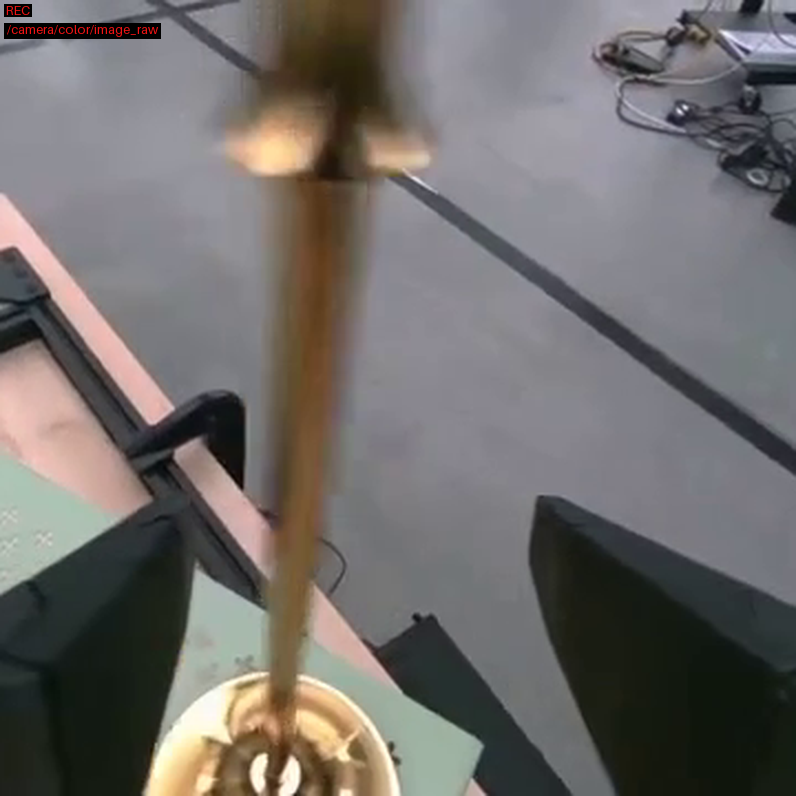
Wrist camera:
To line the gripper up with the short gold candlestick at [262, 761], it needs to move 21mm left.
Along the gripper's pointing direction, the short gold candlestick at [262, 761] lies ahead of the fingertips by 50mm.
